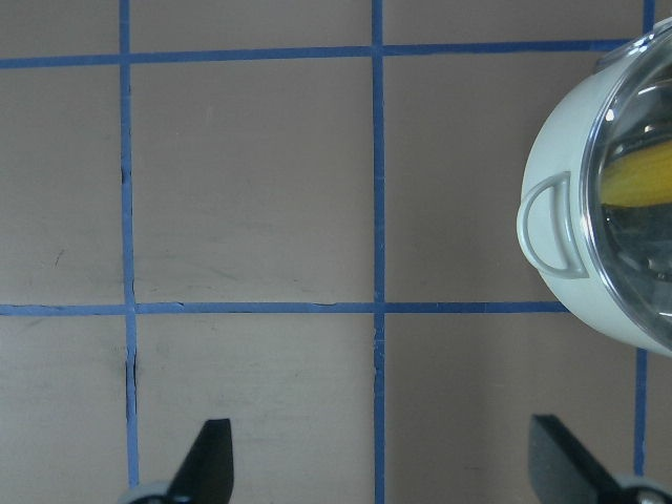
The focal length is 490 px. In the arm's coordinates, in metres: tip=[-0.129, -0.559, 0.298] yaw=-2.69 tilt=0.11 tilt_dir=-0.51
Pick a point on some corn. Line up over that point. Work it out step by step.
Corn: pixel (637, 179)
Going straight down, the gripper lands at: (371, 308)
Offset right in the picture ≈ 0.196 m
Offset up in the picture ≈ 0.105 m
Picture right, in the arm's axes = (cos(yaw), sin(yaw)) = (cos(-2.69), sin(-2.69)) = (-0.900, -0.436)
Picture up, in the arm's axes = (-sin(yaw), cos(yaw)) = (0.436, -0.900)
Move = offset right × picture right + offset up × picture up = 0.196 × (-0.900, -0.436) + 0.105 × (0.436, -0.900) = (-0.131, -0.180) m
Target = tip + move = (-0.129, -0.559) + (-0.131, -0.180) = (-0.260, -0.739) m
Length of the move = √((-0.131)² + (-0.180)²) = 0.223 m
Lined up to begin with (within 0.02 m)? 0.223 ≥ 0.02, so no
